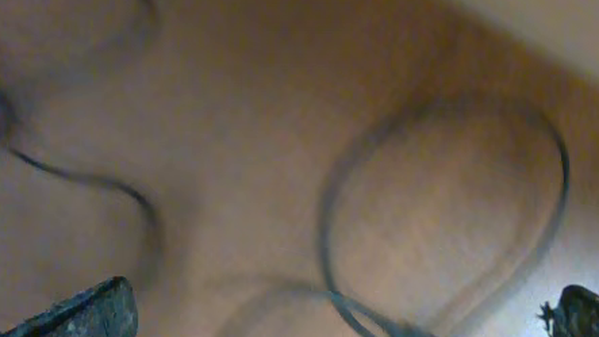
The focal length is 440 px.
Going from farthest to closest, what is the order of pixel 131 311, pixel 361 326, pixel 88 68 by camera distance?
pixel 88 68
pixel 361 326
pixel 131 311

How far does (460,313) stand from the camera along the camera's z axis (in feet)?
0.801

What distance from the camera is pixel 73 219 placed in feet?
0.929

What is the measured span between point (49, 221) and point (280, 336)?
0.157m

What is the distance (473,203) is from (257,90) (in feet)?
0.503

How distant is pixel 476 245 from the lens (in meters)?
0.251

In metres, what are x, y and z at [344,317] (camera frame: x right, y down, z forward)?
(0.026, 0.084, 0.252)

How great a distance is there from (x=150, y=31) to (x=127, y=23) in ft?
0.059

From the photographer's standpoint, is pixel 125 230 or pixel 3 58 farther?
pixel 3 58

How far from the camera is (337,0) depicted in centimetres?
29.5

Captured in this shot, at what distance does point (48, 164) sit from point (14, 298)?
8.0cm

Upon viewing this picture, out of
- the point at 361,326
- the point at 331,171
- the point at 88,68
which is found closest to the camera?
the point at 361,326

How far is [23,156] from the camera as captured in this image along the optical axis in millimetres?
296

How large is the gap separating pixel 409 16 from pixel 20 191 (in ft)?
0.889

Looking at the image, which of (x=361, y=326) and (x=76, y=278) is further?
(x=76, y=278)

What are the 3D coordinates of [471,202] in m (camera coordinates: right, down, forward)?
(0.104, 0.020, 0.256)

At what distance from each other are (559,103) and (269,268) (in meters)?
0.207

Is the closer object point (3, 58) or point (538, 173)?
point (538, 173)

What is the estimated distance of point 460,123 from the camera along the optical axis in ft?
0.874

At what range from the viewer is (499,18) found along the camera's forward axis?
27.4 cm

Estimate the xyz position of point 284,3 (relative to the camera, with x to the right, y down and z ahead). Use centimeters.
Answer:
(-1.0, -11.3, 29.8)

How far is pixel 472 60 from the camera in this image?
27.4cm

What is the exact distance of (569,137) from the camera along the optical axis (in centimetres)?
25.6
